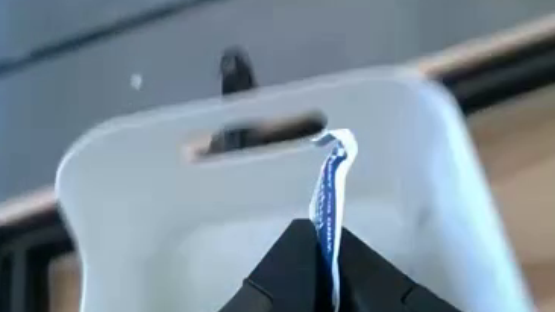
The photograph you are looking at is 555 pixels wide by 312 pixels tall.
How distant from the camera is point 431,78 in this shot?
24.7cm

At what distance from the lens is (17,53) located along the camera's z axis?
1780mm

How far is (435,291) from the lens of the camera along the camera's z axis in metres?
0.201

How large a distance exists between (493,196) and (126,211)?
16.3 cm

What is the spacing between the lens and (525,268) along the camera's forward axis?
0.673ft

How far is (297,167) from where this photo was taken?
0.206 m

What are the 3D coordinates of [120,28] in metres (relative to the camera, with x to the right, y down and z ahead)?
(-0.564, -0.460, 1.766)

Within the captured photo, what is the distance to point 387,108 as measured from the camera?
180mm

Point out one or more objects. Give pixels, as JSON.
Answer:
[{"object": "thin white packet", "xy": [329, 191]}]

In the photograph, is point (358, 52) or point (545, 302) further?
point (358, 52)

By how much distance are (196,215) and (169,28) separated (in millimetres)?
1612

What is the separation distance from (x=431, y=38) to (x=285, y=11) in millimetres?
492

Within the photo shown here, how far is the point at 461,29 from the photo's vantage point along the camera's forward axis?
4.965 feet

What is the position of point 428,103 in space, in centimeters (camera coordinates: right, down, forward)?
(5.1, -1.8, 16.6)

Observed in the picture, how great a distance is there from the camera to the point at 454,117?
160 mm

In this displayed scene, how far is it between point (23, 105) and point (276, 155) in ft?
5.474

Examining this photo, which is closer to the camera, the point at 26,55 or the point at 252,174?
the point at 252,174
